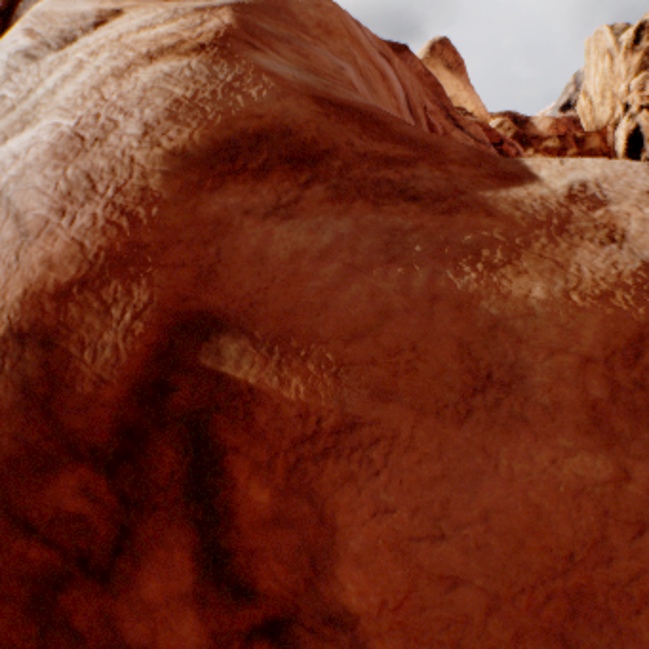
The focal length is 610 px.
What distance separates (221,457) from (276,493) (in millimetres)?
335

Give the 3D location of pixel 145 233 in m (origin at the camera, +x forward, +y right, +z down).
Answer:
(3.44, -1.01, -0.52)

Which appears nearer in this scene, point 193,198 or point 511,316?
point 511,316

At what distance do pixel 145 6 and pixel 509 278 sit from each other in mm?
4806

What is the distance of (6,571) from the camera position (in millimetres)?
3528

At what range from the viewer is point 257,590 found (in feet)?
10.1

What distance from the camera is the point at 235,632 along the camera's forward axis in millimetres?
3120

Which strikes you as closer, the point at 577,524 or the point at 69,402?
the point at 577,524

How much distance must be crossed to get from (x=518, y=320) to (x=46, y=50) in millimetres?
4969

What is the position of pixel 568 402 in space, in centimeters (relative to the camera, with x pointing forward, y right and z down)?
(282, 113, 36)

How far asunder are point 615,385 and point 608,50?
67467 mm

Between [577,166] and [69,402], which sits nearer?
[69,402]

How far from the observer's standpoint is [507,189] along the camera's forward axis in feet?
12.3

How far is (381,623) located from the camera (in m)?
2.92

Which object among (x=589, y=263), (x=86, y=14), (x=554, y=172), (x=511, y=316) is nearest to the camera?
(x=511, y=316)

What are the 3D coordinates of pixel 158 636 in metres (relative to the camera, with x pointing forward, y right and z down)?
(3.24, -0.88, 1.66)

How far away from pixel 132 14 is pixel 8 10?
580 cm

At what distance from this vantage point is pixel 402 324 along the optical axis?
10.0ft

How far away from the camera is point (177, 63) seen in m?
4.29

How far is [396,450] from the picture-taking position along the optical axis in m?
2.86

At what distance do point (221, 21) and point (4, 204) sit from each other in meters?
2.24

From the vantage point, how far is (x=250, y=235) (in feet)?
11.1

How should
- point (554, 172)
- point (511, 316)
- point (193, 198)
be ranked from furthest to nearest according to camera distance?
1. point (554, 172)
2. point (193, 198)
3. point (511, 316)
